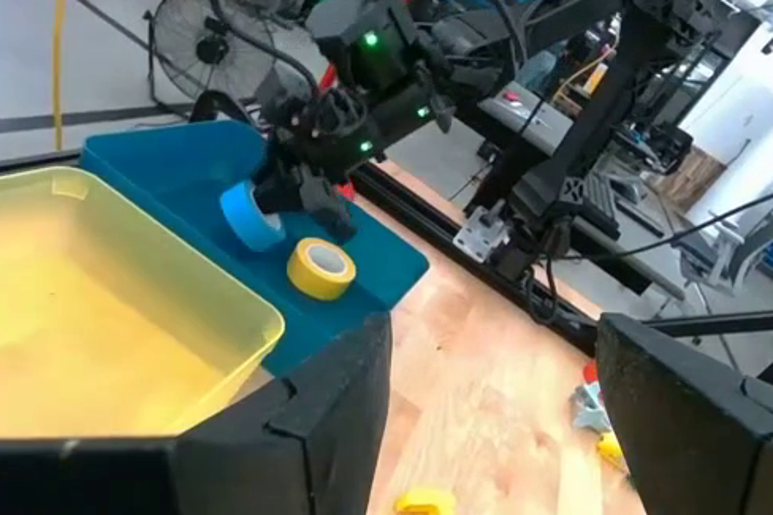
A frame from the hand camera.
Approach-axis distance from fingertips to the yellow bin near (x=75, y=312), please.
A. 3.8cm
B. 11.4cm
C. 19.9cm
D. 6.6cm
C.
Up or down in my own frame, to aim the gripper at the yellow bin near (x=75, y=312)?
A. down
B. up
A.
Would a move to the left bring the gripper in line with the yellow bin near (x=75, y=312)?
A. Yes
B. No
A.
